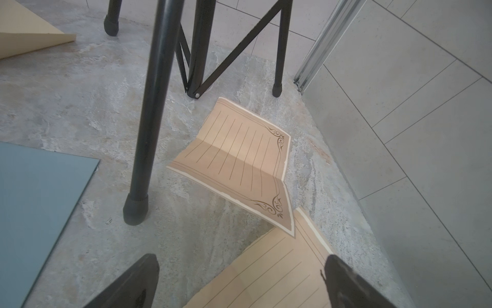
Taken left-right from the claw, the brown sheet located at (266, 275) is located 26 mm to the right.
The forward offset of the brown sheet located at (266, 275) from the gripper's fingertips along the tool axis is 42 mm.
